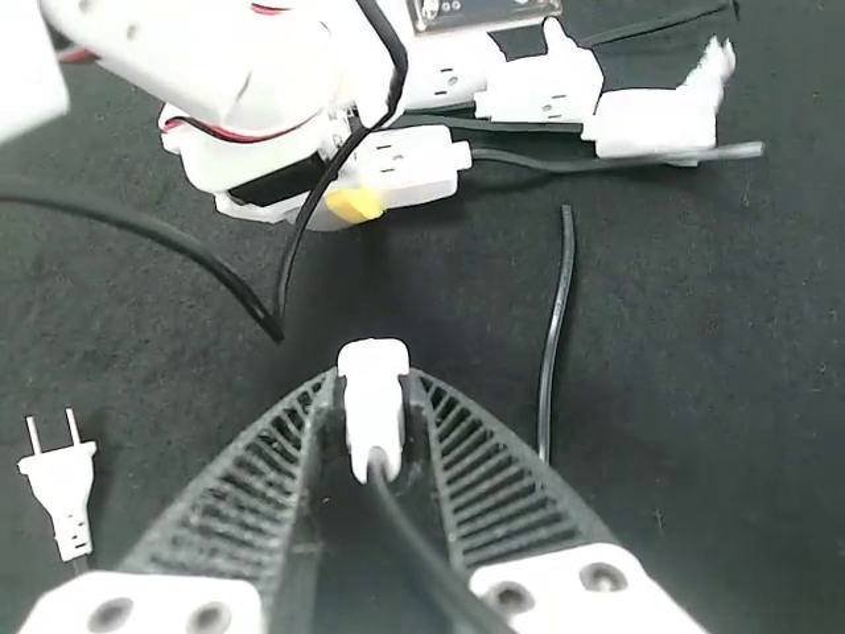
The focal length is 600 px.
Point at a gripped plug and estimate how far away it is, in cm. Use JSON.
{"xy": [372, 406], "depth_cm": 12.5}
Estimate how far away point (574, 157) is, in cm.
28.2
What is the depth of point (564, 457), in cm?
22.9
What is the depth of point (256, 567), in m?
0.082
